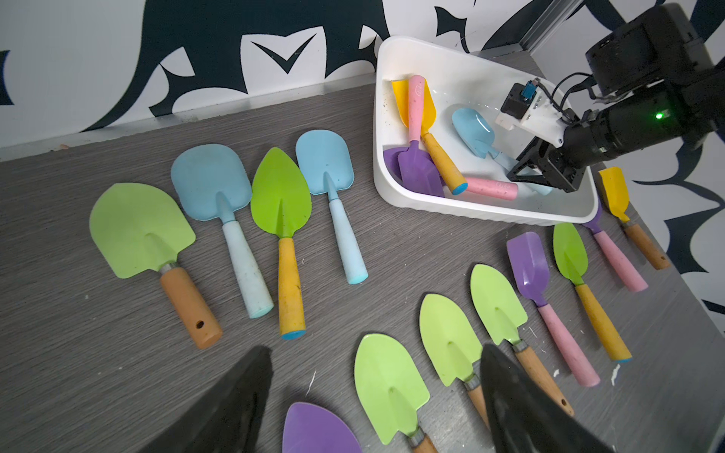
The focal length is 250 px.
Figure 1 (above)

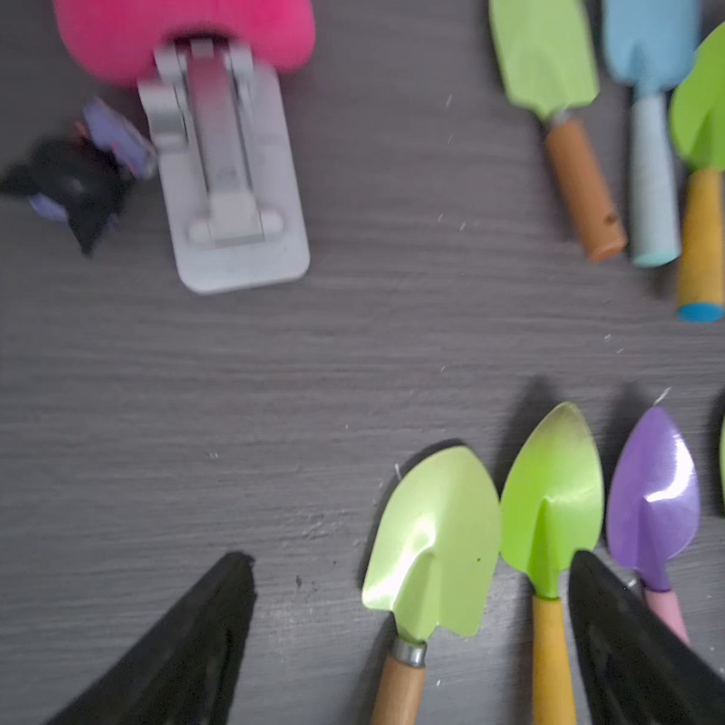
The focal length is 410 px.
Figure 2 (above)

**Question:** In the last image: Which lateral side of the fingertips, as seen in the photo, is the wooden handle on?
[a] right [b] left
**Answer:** a

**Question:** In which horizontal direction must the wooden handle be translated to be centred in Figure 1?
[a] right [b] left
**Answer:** a

